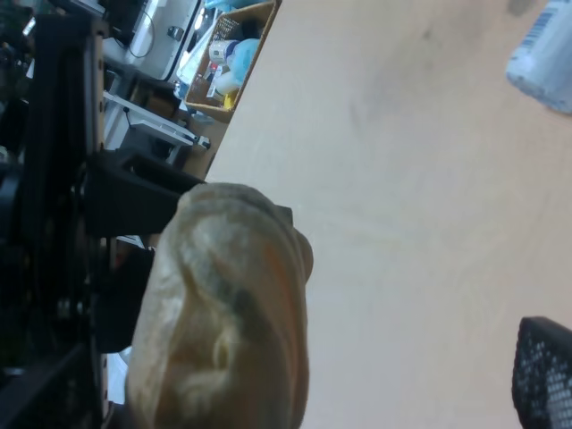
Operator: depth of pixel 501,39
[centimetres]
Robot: 41.3
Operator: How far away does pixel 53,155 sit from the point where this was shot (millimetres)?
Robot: 195
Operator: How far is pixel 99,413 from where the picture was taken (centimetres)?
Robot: 11.4
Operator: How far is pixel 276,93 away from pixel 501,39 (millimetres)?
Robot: 360
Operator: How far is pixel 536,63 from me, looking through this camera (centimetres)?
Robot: 31.0
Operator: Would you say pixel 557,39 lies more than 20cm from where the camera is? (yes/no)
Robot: Yes.
